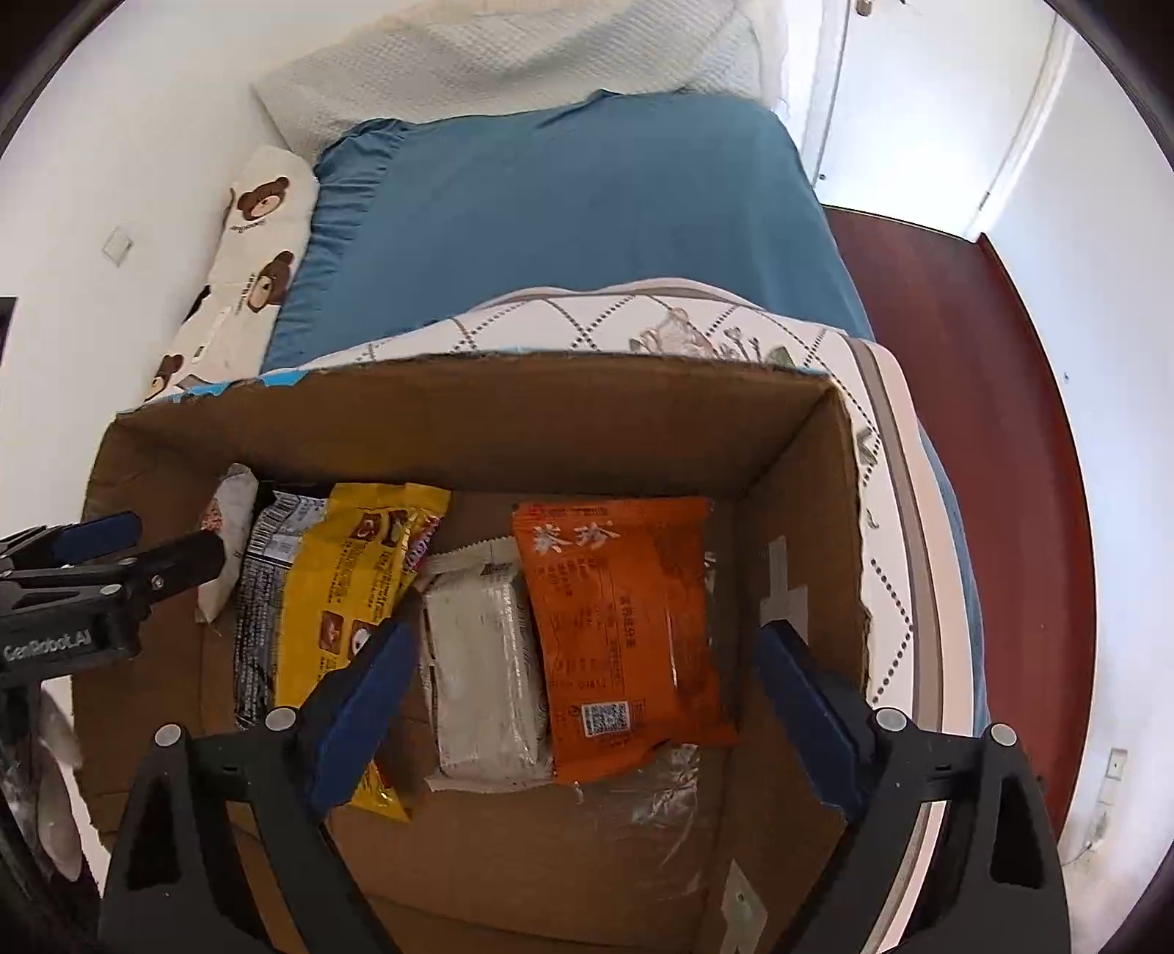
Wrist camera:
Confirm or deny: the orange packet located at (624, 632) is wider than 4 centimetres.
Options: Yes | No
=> Yes
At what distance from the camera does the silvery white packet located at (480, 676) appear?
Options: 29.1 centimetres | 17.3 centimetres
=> 17.3 centimetres
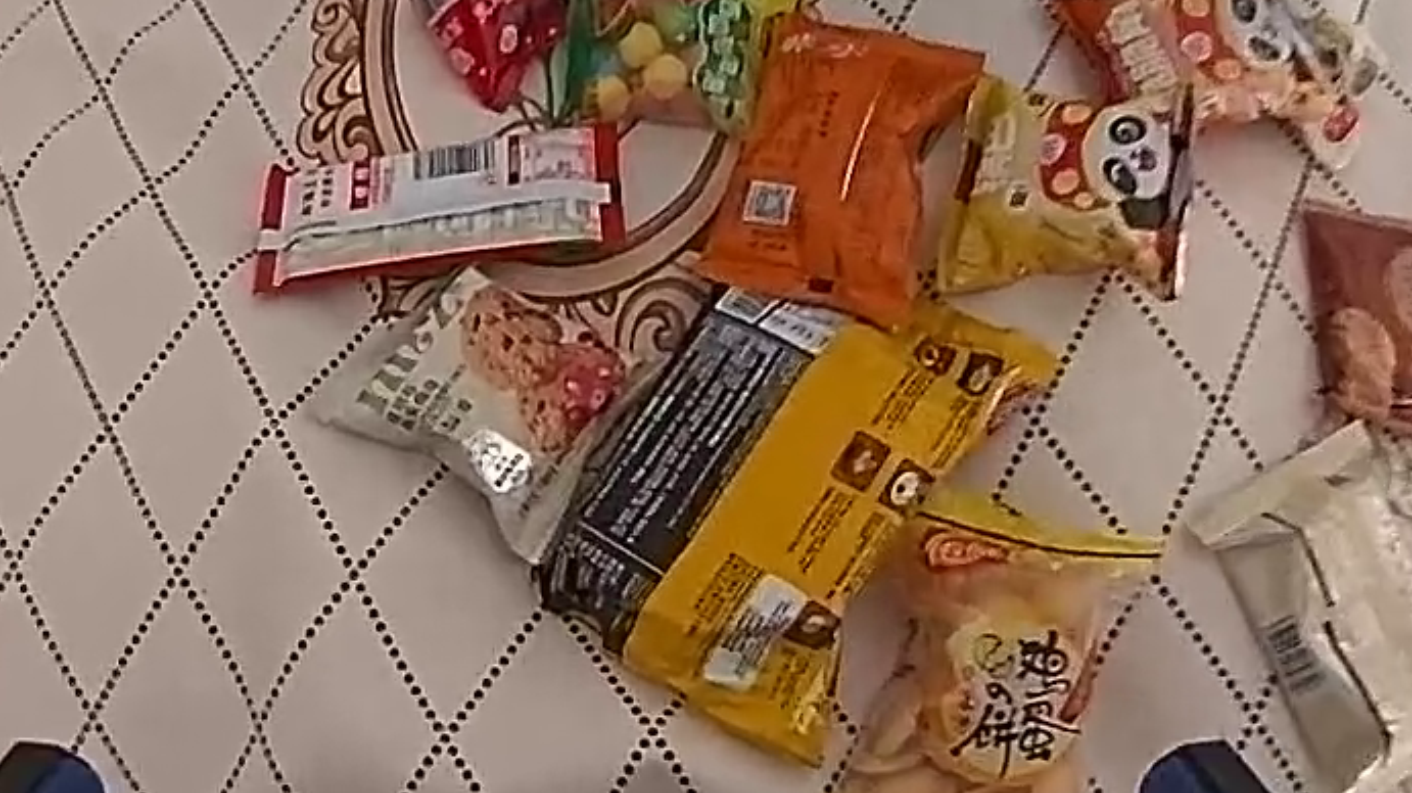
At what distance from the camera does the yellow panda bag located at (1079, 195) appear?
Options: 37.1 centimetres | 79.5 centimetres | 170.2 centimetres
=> 37.1 centimetres
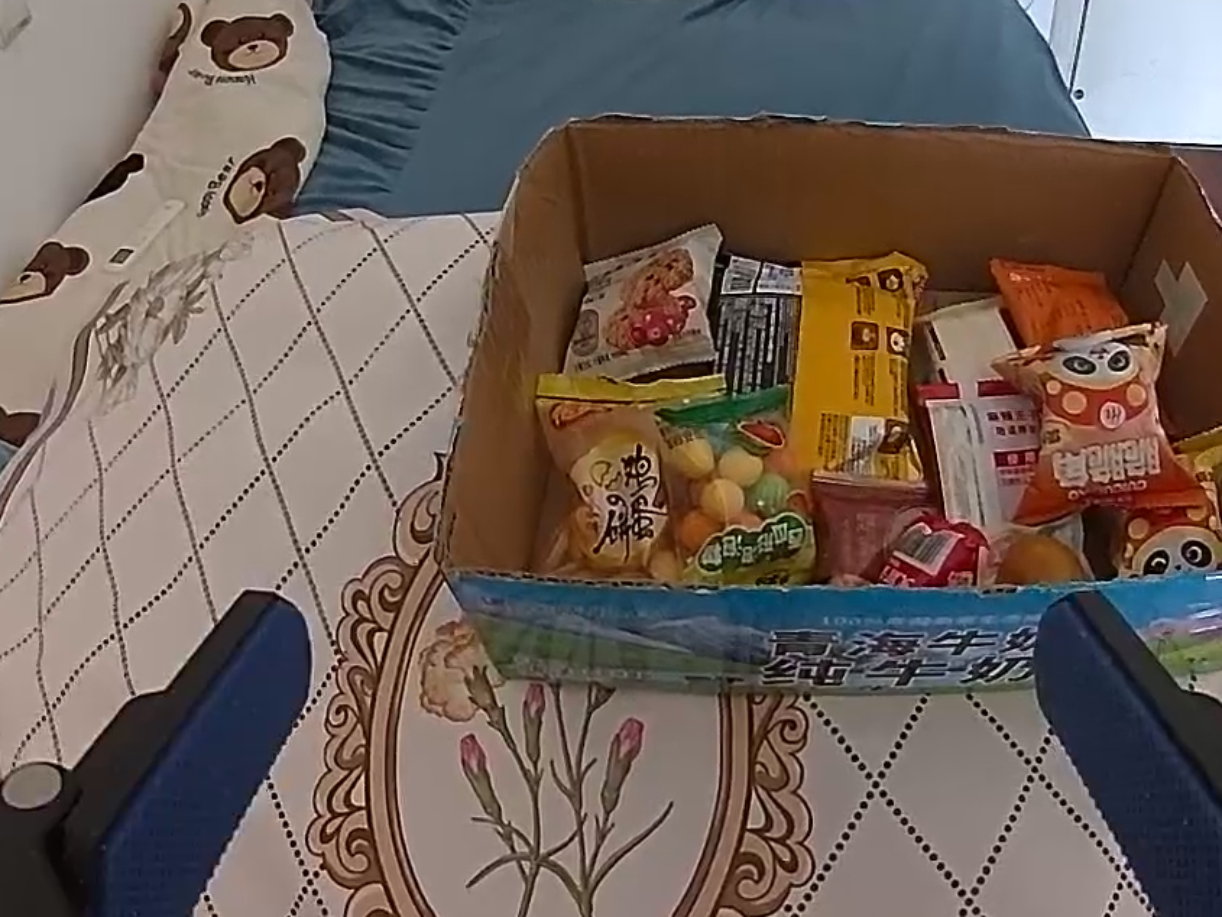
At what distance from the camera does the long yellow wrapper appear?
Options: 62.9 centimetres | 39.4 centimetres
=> 39.4 centimetres
